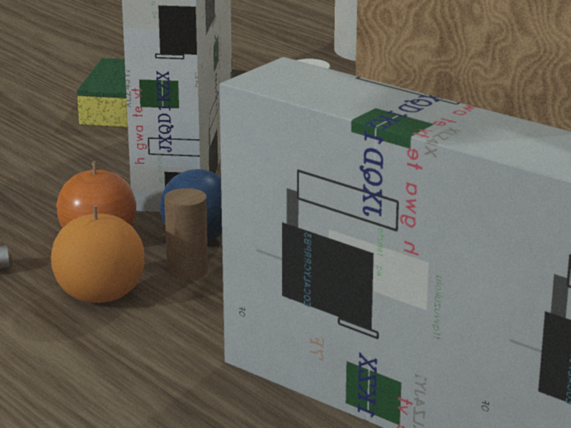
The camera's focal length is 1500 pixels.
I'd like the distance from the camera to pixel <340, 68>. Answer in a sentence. Relative to the camera, pixel <340, 68> sits at a depth of 59.8in.
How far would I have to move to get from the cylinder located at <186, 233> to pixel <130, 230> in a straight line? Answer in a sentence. Between the cylinder located at <186, 233> and pixel <130, 230>, the distance is 1.8in.
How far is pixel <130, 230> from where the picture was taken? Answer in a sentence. Relative to the camera, pixel <130, 230> sits at a depth of 41.6in.
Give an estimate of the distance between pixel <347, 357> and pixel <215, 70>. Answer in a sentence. Between pixel <347, 357> and pixel <215, 70>, the distance is 15.8in.
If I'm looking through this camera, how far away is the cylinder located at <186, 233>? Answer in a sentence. The estimated depth of the cylinder located at <186, 233> from the camera is 42.7in.
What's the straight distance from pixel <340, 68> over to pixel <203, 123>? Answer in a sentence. Pixel <340, 68> and pixel <203, 123> are 13.9in apart.
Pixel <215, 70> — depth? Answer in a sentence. The depth of pixel <215, 70> is 49.3in.
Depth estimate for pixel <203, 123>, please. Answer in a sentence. In camera coordinates, pixel <203, 123> has a depth of 47.1in.
